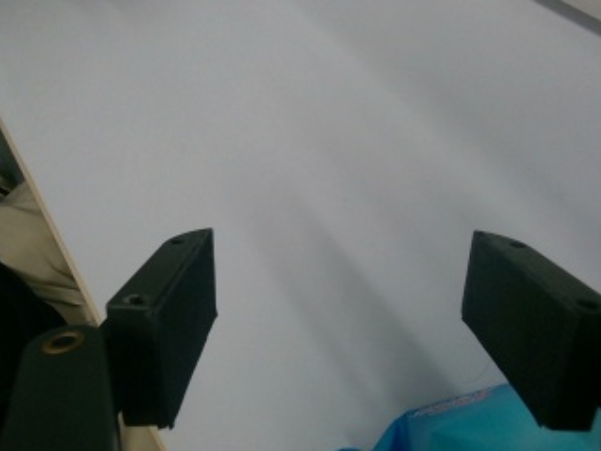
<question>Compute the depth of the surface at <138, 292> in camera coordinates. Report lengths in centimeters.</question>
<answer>7.2 cm</answer>
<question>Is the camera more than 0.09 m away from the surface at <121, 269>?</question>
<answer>yes</answer>
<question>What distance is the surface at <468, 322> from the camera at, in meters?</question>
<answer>0.104 m</answer>
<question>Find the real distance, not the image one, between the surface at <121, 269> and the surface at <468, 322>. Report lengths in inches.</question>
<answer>7.2 in</answer>
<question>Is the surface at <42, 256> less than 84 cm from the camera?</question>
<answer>yes</answer>
